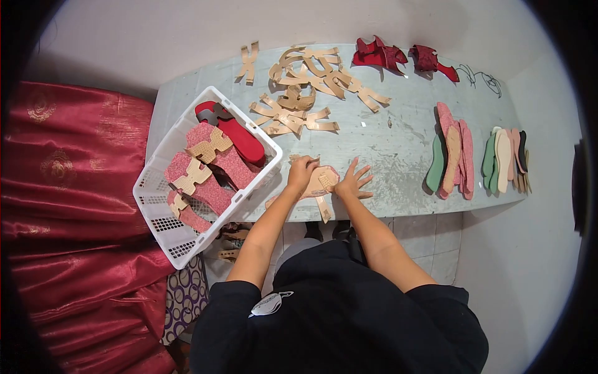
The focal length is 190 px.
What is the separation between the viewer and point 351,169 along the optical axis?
55.0cm

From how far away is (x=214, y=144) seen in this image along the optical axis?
43.0cm

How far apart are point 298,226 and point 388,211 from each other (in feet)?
2.630

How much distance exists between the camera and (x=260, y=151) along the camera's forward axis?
0.493 m

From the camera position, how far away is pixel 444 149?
516 mm

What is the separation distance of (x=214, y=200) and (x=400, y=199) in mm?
571

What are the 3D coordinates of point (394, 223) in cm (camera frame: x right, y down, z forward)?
(72.0, 25.7, 122.9)

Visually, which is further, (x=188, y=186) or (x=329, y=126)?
(x=329, y=126)

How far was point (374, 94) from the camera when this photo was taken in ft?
1.892

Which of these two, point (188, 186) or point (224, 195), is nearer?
point (188, 186)

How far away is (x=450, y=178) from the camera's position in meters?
0.477

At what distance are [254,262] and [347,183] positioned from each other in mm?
316

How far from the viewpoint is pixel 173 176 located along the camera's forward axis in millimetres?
400

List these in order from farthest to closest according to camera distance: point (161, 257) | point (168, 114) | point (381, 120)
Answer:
point (161, 257) → point (168, 114) → point (381, 120)

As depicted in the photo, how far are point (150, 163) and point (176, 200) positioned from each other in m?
0.167

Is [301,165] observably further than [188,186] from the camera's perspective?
Yes

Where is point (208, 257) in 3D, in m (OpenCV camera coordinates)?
(-0.721, 0.582, 1.433)

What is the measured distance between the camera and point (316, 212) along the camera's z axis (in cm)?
58.9

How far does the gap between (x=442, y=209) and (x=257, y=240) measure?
61.6 centimetres

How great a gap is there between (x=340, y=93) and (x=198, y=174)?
511 millimetres

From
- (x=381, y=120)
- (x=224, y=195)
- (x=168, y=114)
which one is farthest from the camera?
(x=168, y=114)

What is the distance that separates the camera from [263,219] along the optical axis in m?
0.405

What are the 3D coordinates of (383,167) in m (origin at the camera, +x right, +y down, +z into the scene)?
(0.286, -0.064, 0.567)
